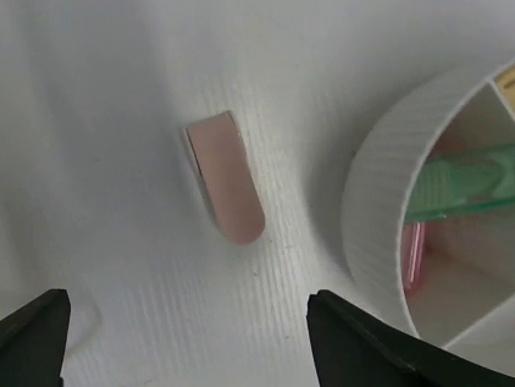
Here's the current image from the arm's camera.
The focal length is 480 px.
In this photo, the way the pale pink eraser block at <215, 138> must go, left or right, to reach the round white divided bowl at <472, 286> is right.
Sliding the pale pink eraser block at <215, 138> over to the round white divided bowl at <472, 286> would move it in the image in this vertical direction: down.
